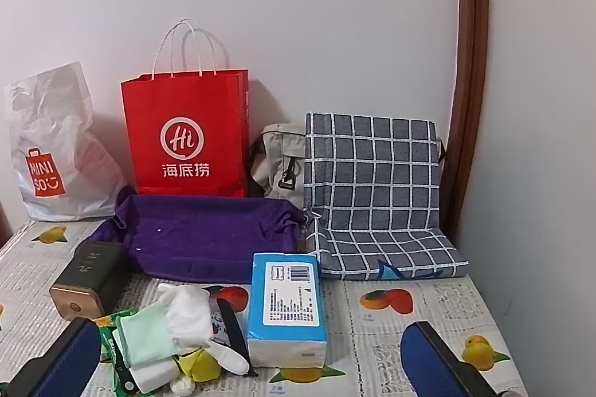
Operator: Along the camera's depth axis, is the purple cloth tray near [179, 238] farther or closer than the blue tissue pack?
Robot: farther
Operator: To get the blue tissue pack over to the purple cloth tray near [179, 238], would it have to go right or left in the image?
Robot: left
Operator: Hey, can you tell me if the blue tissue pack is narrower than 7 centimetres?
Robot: No
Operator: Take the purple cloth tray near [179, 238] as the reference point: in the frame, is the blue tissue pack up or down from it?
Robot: down
